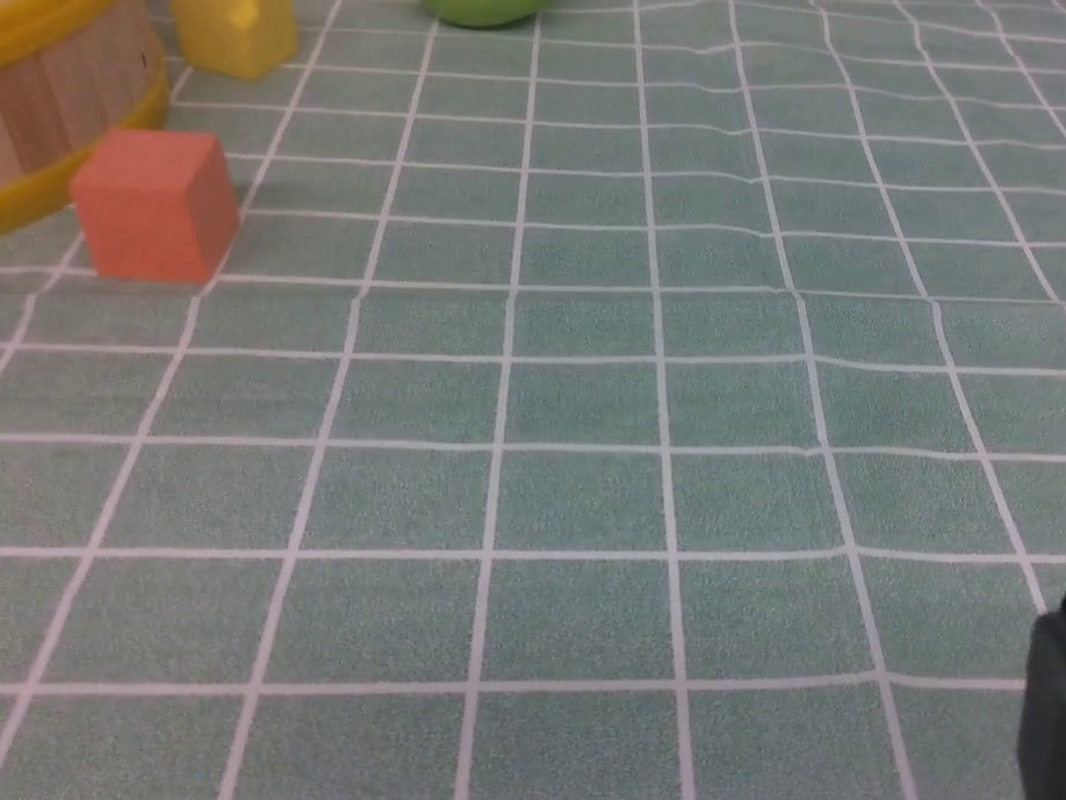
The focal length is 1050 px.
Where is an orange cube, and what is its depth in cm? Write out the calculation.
Location: (155, 203)
Edges: (155, 130), (155, 281)
Apparent size = 281 - 130 = 151 px
Real size: about 4.8 cm
Depth = focal length * real size / apparent size = 1050 * 4.8 / 151 = 33.4 cm
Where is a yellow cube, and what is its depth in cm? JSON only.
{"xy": [231, 35], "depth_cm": 43.7}
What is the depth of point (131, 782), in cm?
22.0
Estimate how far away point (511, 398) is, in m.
0.315
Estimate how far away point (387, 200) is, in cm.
39.0
